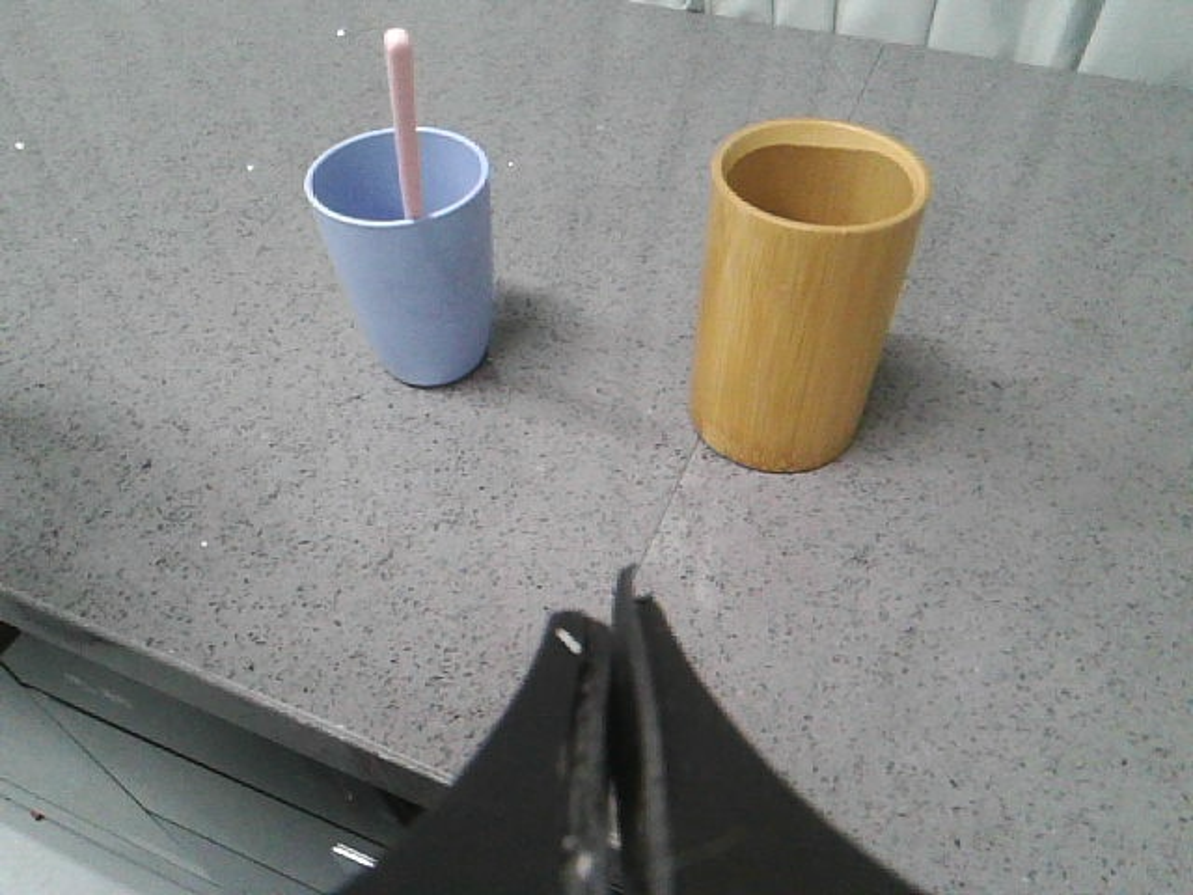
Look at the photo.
(1) Determine the physical width of the bamboo cylinder at (817, 204). A rough figure will do.
Solution: 75 millimetres
(2) Seen from the camera, which is farther off, the pale pink chopstick at (399, 55) or the bamboo cylinder at (817, 204)?
Solution: the bamboo cylinder
